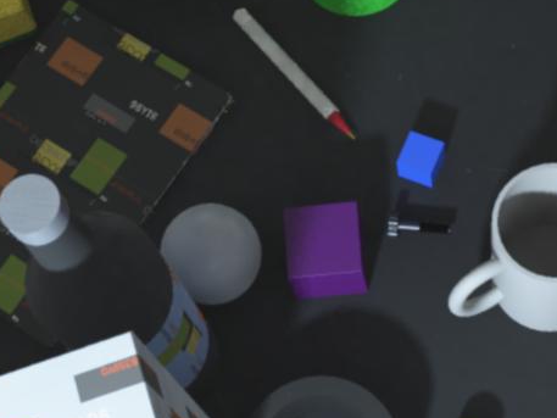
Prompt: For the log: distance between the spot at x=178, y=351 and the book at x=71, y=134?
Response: ~23cm

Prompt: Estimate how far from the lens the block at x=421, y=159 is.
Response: The camera is 95cm from the block at x=421, y=159.

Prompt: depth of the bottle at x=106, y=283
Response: 74cm, roughly.

